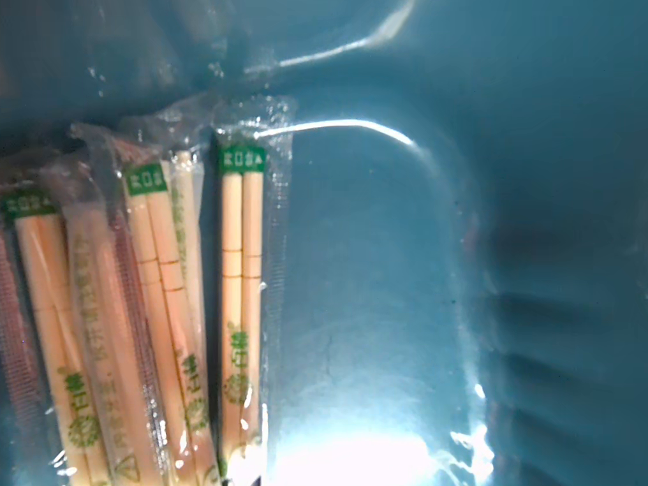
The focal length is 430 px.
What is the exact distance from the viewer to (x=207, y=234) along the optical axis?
0.344 ft

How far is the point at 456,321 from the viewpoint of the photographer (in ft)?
0.422

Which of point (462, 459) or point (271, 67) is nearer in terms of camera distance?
point (271, 67)

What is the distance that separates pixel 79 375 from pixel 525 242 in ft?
0.367

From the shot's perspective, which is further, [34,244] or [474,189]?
[474,189]

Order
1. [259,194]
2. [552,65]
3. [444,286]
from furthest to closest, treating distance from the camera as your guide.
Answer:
1. [444,286]
2. [259,194]
3. [552,65]

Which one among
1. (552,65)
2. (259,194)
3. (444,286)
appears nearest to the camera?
(552,65)

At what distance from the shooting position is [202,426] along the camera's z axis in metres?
0.103

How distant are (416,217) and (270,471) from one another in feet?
0.249

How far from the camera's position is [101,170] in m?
0.092

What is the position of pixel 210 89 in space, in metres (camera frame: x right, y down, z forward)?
(-0.027, -0.033, 0.100)

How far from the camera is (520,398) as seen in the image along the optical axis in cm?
12.9

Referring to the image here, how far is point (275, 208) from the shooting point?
110mm

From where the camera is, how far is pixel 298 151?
111 mm

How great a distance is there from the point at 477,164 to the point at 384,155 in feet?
0.071

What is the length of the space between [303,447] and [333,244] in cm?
5.3

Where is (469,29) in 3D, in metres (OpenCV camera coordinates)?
(0.023, -0.034, 0.084)

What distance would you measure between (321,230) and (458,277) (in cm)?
4.0

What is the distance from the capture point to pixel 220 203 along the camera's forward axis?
4.10 inches

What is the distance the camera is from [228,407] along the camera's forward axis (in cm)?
10.6

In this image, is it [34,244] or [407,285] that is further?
[407,285]

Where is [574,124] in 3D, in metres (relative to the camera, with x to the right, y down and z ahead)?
(0.042, -0.019, 0.088)

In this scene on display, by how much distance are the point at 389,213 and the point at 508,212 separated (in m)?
0.027
